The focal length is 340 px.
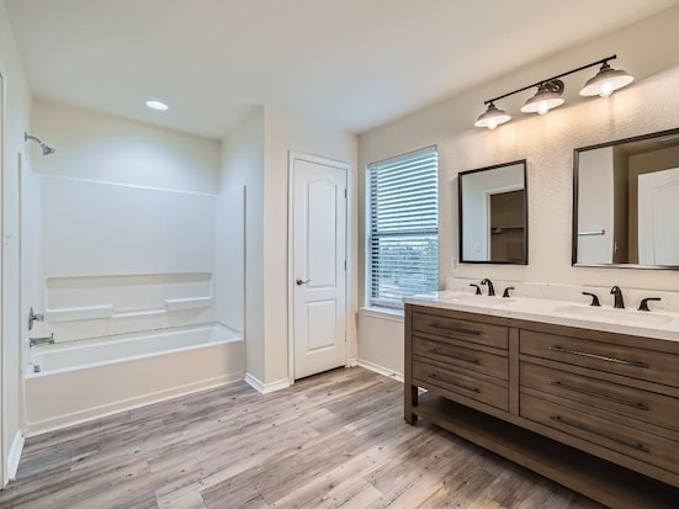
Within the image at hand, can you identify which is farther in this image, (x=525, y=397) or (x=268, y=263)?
(x=268, y=263)

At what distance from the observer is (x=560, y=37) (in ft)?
6.50

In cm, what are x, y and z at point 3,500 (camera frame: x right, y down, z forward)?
(-169, 124, 178)

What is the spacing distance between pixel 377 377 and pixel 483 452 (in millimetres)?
1362

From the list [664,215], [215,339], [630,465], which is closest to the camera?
[630,465]

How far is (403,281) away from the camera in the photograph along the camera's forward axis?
3322 mm

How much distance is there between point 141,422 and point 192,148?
278 centimetres

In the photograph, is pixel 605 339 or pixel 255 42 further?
pixel 255 42

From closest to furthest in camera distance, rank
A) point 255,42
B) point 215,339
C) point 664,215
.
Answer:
point 664,215 → point 255,42 → point 215,339

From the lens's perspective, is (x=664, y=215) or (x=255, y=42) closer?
(x=664, y=215)

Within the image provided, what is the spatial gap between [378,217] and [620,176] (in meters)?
2.07

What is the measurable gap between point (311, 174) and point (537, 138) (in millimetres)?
1967

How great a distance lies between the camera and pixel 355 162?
3697 millimetres

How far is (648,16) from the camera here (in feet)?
5.89

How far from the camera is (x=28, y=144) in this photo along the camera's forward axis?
2978mm

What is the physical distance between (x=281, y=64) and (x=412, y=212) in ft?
5.47

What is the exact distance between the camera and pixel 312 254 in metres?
3.35

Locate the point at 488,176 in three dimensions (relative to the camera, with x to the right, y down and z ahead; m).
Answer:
(1.17, -0.60, 2.57)

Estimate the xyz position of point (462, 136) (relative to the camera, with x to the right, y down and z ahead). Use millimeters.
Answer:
(1017, -970, 2716)

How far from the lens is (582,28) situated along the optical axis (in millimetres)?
1901

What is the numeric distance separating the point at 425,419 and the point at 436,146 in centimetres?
220

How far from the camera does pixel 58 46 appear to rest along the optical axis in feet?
7.27

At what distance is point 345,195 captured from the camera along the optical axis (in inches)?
142
